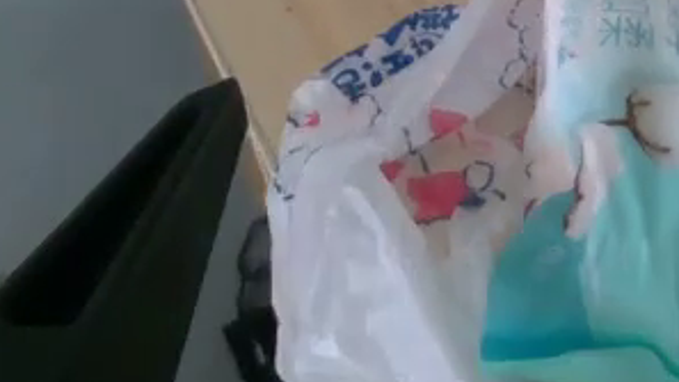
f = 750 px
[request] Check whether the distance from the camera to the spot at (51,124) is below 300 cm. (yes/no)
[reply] Yes
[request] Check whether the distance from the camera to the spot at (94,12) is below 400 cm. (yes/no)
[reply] Yes
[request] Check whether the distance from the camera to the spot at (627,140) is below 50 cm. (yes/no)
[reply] Yes
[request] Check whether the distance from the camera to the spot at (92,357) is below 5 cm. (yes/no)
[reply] No
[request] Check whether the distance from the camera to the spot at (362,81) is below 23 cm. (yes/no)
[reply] No
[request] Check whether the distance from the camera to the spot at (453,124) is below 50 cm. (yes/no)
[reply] Yes
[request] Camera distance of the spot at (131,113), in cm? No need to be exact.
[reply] 193
